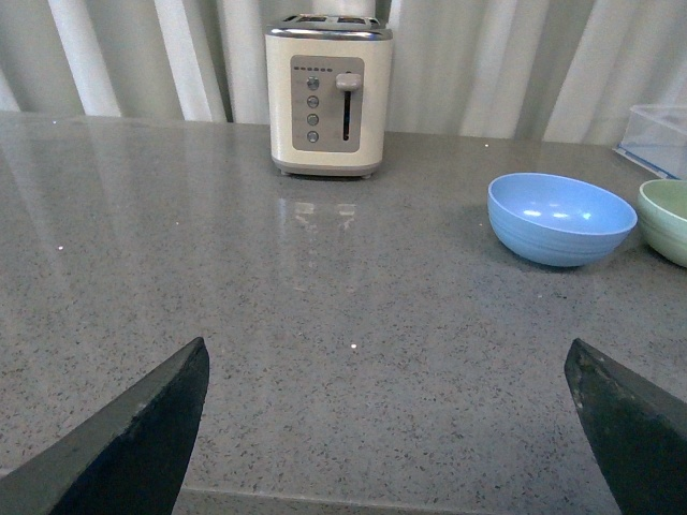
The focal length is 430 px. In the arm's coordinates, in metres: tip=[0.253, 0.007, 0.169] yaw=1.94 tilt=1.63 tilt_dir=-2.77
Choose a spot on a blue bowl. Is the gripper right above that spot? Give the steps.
Blue bowl: at (560, 217)
Spot straight below the gripper: below the image
Offset right in the image ≈ 0.230 m
Offset up in the image ≈ 0.356 m
Image right, in the arm's axes = (cos(yaw), sin(yaw)) = (cos(1.94), sin(1.94)) = (-0.361, 0.933)
Image up, in the arm's axes = (-sin(yaw), cos(yaw)) = (-0.933, -0.361)
Move = offset right · image right + offset up · image up = 0.230 · (-0.361, 0.933) + 0.356 · (-0.933, -0.361) = (-0.415, 0.086) m
New position = tip + move = (0.253, 0.007) + (-0.415, 0.086) = (-0.162, 0.093) m
Distance to move = √((-0.415)² + 0.086²) = 0.424 m
Lined up (within 0.02 m)? 0.424 ≥ 0.02, so no
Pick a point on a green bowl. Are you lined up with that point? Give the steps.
Green bowl: at (667, 221)
Spot straight below the gripper: below the image
Offset right in the image ≈ 0.300 m
Offset up in the image ≈ 0.296 m
Image right, in the arm's axes = (cos(yaw), sin(yaw)) = (cos(1.94), sin(1.94)) = (-0.361, 0.933)
Image up, in the arm's axes = (-sin(yaw), cos(yaw)) = (-0.933, -0.361)
Move = offset right · image right + offset up · image up = 0.300 · (-0.361, 0.933) + 0.296 · (-0.933, -0.361) = (-0.384, 0.173) m
New position = tip + move = (0.253, 0.007) + (-0.384, 0.173) = (-0.131, 0.180) m
Distance to move = √((-0.384)² + 0.173²) = 0.421 m
Lined up (within 0.02 m)? 0.421 ≥ 0.02, so no
